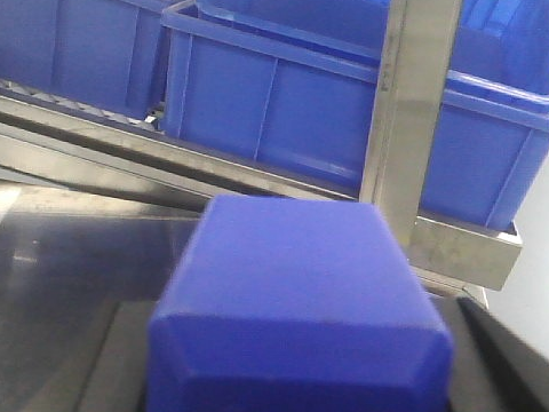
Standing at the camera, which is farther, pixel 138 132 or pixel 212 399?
pixel 138 132

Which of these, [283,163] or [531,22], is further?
[531,22]

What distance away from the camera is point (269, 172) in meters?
0.674

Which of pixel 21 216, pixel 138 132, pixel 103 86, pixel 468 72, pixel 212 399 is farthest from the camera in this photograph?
pixel 468 72

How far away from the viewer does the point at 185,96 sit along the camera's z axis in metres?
0.677

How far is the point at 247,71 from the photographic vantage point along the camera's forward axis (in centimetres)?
64.6

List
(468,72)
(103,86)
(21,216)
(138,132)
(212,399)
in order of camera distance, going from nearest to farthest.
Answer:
(212,399) → (21,216) → (138,132) → (103,86) → (468,72)

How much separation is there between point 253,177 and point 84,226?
0.648ft

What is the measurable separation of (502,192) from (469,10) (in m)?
0.365

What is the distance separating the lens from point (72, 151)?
2.221 ft

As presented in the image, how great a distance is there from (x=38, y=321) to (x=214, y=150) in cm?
29.6

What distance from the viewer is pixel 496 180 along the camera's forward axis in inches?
25.38

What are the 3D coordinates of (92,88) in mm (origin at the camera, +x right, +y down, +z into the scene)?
(-240, -155, 750)

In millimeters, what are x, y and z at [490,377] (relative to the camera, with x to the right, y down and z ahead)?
(33, 26, 88)

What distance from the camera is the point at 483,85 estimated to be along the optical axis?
60.2 centimetres

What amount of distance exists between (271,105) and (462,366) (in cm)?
58.9

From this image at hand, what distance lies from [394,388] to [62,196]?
64.5 cm

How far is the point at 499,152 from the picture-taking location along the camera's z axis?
63.0cm

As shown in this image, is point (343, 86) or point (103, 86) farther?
point (103, 86)

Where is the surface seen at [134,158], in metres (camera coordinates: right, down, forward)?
(-0.170, -0.058, 0.691)

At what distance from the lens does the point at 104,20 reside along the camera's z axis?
0.703m

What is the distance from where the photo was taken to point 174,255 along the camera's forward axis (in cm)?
57.2
